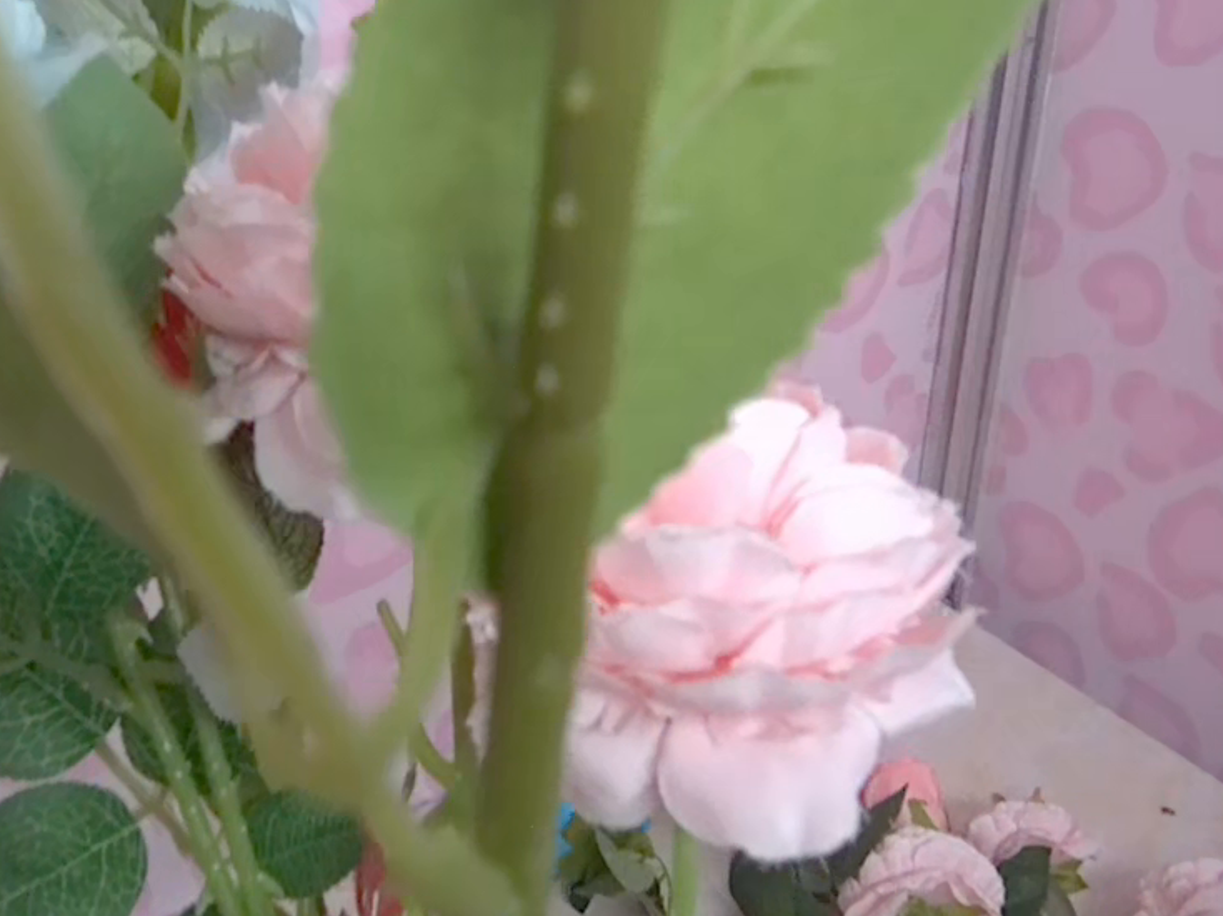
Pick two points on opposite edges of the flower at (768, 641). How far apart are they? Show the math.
Actual span: about 6.0 cm
Opposite edges: (604, 825), (909, 485)
Apparent span = sqrt((909 - 604)^2 + (825 - 485)^2) = 457 px
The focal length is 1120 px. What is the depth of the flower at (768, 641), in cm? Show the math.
Depth = focal length * actual span / apparent span = 1120 * 6.0 / 457 = 14.7 cm
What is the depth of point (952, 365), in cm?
80.3
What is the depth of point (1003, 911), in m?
0.541
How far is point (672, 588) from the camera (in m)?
0.140
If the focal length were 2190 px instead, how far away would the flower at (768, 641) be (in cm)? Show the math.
Depth = focal length * actual span / apparent span = 2190 * 6.0 / 457 = 28.8 cm
